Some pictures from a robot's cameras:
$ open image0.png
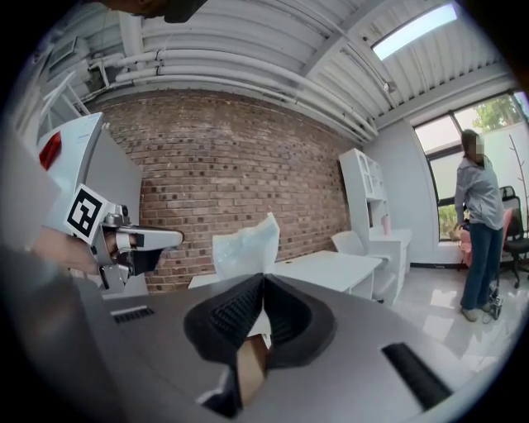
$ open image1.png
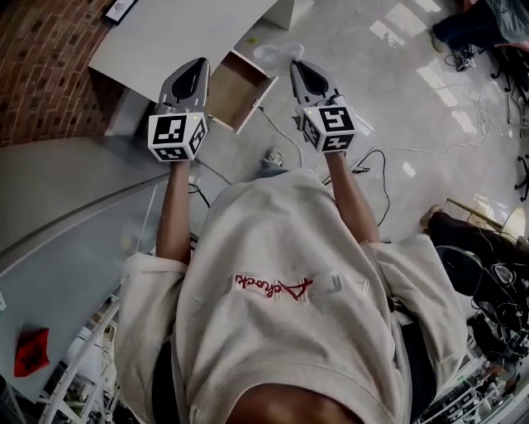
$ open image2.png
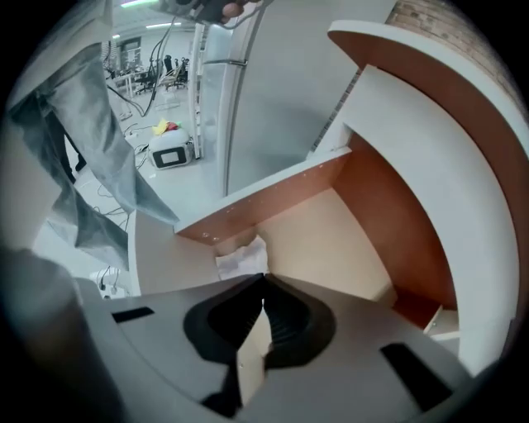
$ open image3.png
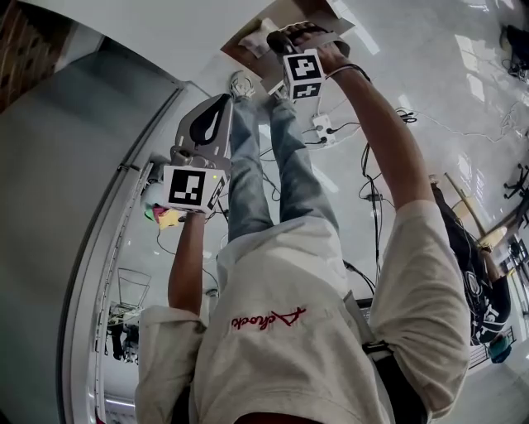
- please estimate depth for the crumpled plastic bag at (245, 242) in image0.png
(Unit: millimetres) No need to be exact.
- 119 mm
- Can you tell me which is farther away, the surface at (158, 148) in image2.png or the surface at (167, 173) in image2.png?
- the surface at (167, 173) in image2.png
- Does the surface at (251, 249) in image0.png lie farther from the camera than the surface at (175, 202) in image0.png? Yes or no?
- no
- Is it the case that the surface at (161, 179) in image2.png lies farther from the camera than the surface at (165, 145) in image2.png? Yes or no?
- yes
